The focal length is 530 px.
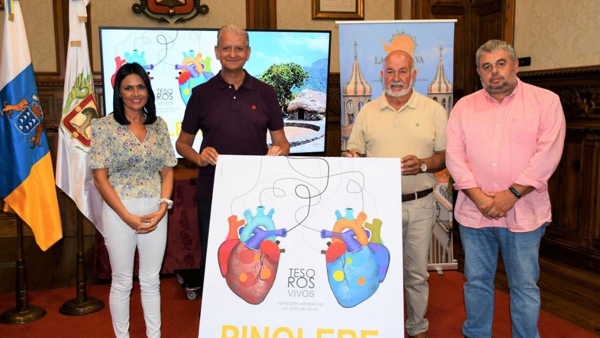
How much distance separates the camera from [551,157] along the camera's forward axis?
235cm

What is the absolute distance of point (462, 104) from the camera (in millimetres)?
2578

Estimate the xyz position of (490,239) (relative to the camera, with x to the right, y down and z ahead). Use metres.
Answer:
(0.93, 0.34, 2.58)

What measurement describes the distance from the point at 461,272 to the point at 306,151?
5.89ft

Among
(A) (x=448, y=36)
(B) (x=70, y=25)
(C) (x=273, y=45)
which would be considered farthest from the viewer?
(C) (x=273, y=45)

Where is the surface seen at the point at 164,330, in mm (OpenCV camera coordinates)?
(-822, 978, 3227)

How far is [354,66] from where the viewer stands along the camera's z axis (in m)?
4.08

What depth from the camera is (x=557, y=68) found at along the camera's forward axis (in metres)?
4.64

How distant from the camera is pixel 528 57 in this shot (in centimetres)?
498

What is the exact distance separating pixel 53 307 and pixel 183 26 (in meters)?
2.91

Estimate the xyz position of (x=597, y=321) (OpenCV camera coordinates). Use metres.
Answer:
(1.83, 0.94, 3.27)

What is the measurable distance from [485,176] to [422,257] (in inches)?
21.7

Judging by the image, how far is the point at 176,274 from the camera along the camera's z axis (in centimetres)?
411

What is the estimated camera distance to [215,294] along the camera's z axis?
2.15 m

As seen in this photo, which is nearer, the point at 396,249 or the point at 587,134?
the point at 396,249

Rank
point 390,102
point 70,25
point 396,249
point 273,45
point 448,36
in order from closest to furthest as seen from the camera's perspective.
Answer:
point 396,249 < point 390,102 < point 70,25 < point 448,36 < point 273,45

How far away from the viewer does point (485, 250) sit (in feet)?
8.51

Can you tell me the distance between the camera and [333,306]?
6.91 feet

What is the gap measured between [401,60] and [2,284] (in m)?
3.41

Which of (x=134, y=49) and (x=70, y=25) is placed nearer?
(x=70, y=25)

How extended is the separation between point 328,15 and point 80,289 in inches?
142

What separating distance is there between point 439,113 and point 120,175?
1.63 m

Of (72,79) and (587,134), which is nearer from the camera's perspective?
(72,79)
